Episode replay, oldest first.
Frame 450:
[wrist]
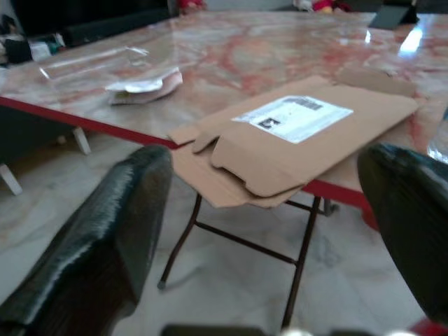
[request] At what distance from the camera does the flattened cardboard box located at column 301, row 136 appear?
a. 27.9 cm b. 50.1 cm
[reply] a
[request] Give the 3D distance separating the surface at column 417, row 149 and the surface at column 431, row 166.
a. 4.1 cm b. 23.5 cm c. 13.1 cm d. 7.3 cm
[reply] b
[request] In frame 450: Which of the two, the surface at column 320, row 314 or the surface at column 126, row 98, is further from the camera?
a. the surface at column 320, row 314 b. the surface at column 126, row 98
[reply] a
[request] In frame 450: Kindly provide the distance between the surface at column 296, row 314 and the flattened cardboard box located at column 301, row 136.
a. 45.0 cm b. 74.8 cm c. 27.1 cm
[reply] b
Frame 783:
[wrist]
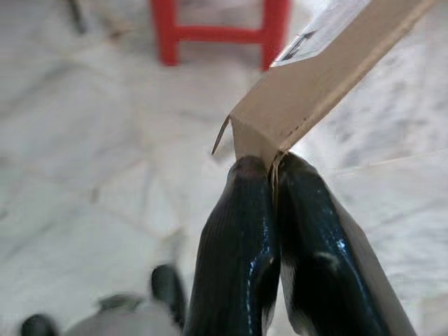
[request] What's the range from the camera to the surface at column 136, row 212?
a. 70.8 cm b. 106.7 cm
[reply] a
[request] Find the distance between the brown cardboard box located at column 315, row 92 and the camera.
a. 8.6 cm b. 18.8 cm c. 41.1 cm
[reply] a
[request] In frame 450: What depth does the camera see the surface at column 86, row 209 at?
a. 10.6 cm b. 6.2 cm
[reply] b
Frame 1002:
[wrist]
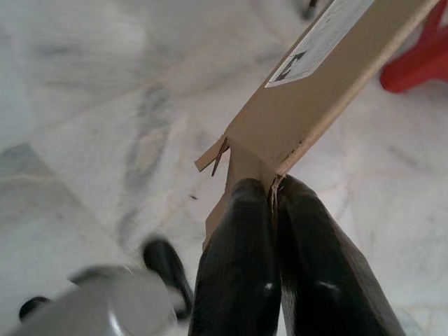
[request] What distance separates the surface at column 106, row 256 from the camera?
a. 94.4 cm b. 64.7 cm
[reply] b
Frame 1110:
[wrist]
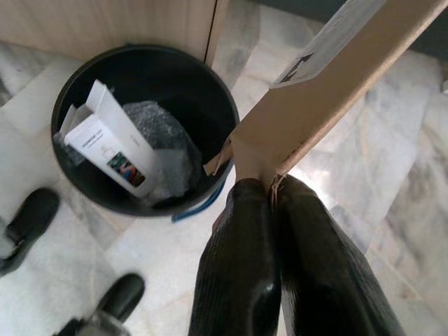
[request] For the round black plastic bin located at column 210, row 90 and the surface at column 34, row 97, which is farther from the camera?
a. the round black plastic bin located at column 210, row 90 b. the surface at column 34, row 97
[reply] b
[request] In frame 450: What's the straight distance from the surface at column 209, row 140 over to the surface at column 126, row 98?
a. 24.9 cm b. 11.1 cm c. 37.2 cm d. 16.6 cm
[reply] d
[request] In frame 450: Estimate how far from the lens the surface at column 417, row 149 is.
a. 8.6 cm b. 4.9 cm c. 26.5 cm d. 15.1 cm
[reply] c
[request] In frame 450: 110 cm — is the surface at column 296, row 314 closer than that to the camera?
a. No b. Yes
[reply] b
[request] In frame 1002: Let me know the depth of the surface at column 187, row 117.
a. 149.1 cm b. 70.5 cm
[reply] b
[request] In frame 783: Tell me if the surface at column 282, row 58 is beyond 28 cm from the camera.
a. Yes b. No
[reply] b
